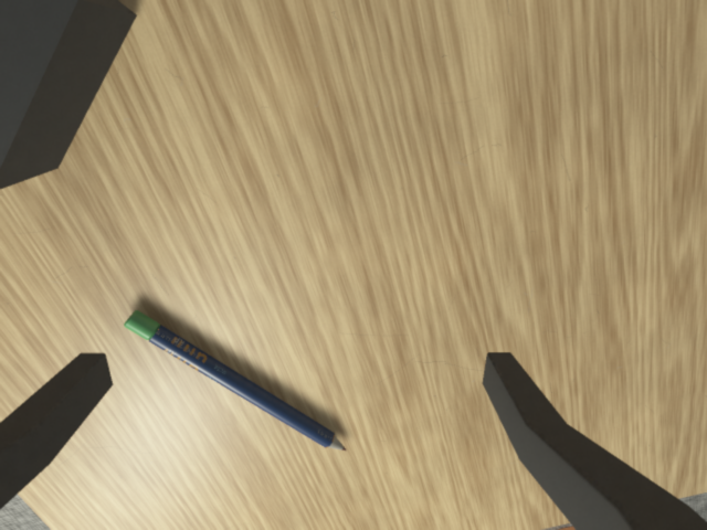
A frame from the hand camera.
How far apart are the surface at (170, 33) and the pen at (230, 379) in real space, point to point (cm)? Return JSON.
Answer:
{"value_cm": 16.0}
depth from camera for the surface at (7, 20)
Report lengths in cm. Return JSON.
Answer:
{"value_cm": 12.2}
From the camera, how far is the pen at (230, 379) (cm)? Return JSON.
Answer:
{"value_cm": 22.2}
What distance is the surface at (439, 320) from the camera at (cm)? Return JSON.
Answer:
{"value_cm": 22.3}
What's the depth of the surface at (483, 520) in this frame (cm)? Return JSON.
Answer:
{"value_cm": 29.3}
